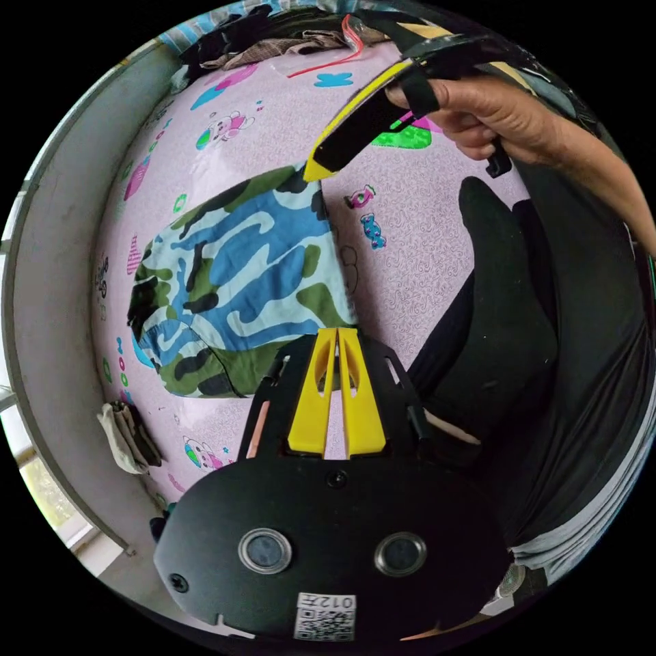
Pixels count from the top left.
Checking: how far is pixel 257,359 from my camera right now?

I'd say 23.5 cm.

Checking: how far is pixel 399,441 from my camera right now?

I'd say 6.1 cm.

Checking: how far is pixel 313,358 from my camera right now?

I'd say 9.7 cm.

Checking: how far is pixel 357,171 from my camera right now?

I'd say 20.9 cm.

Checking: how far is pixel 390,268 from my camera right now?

I'd say 22.5 cm.

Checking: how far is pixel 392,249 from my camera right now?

I'd say 22.1 cm.

